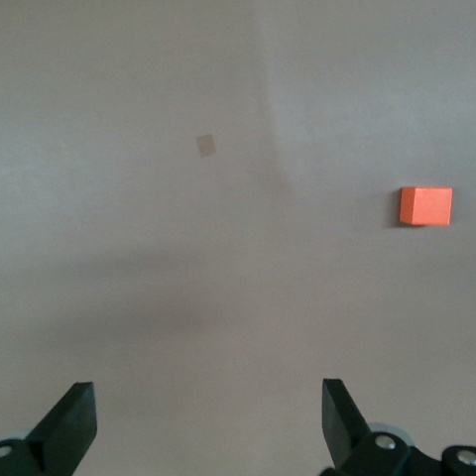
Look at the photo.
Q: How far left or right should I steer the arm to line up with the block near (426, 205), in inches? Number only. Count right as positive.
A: 10.3
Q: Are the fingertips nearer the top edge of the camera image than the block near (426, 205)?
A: no
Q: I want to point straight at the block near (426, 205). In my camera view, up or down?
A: up
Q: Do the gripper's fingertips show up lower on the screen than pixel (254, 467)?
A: no
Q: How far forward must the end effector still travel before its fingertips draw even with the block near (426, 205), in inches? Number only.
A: 13.6
